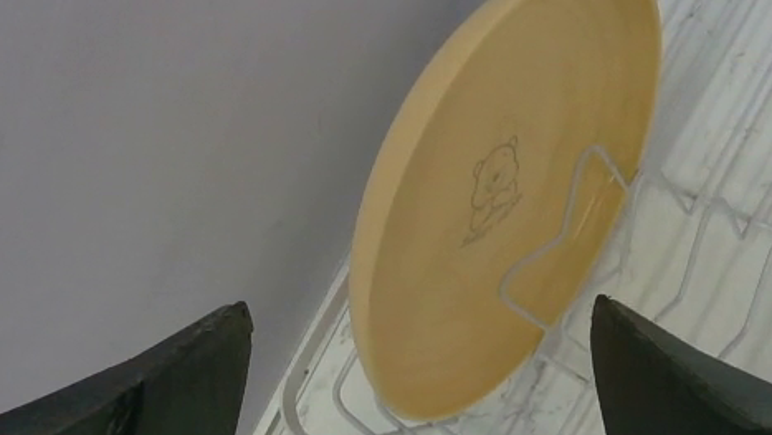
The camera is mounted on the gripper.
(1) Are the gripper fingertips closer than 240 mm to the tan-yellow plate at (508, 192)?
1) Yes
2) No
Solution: 1
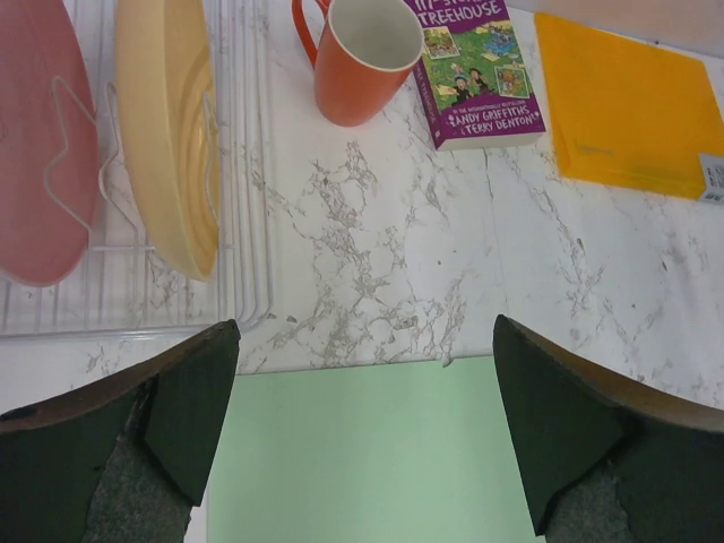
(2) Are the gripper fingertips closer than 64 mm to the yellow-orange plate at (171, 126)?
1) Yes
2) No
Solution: 2
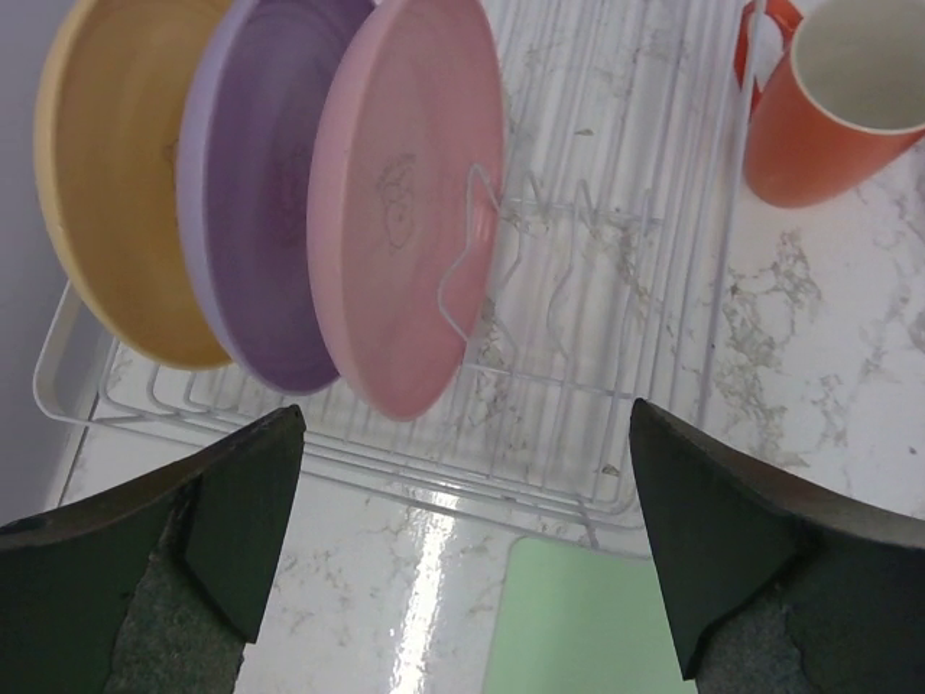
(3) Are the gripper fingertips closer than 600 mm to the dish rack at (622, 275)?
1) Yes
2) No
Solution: 1
